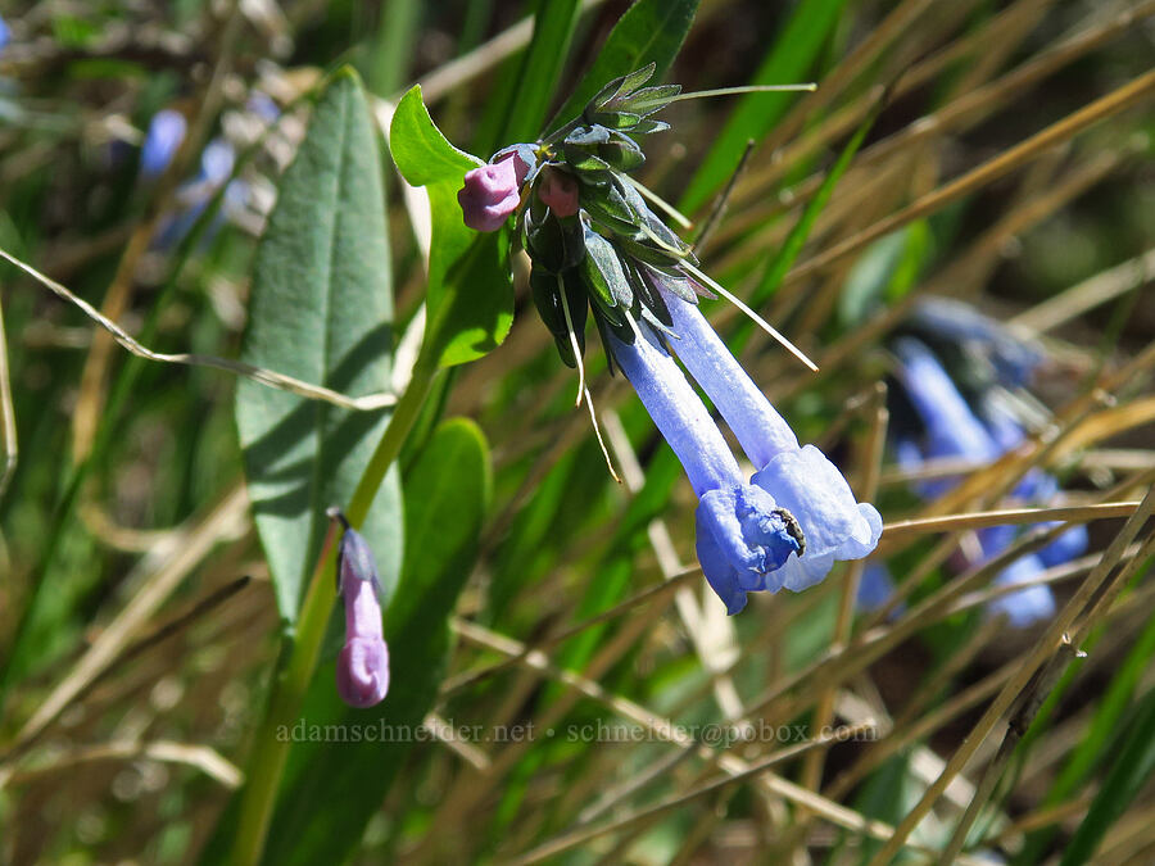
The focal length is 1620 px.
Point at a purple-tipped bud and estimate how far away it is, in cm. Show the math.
Location: (361, 626)
Edges: (343, 518), (366, 706)
Size in the image = sqrt((366 - 343)**2 + (706 - 518)**2) = 189 px
Real size ~ 1.1 cm
Distance = focal length * real size / size in the image = 1620 * 1.1 / 189 = 9.4 cm
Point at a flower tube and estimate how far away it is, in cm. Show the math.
Location: (778, 457)
Edges: (662, 290), (847, 557)
Size in the image = sqrt((847 - 662)**2 + (557 - 290)**2) = 325 px
Real size ~ 1.8 cm
Distance = focal length * real size / size in the image = 1620 * 1.8 / 325 = 9.0 cm
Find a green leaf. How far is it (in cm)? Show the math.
Location: (321, 345)
Edges: (290, 622), (340, 72)
Size in the image = sqrt((340 - 290)**2 + (622 - 72)**2) = 552 px
Real size ~ 3.8 cm
Distance = focal length * real size / size in the image = 1620 * 3.8 / 552 = 11.2 cm
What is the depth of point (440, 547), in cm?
11.7
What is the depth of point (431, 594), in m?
0.12
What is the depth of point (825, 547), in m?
0.09
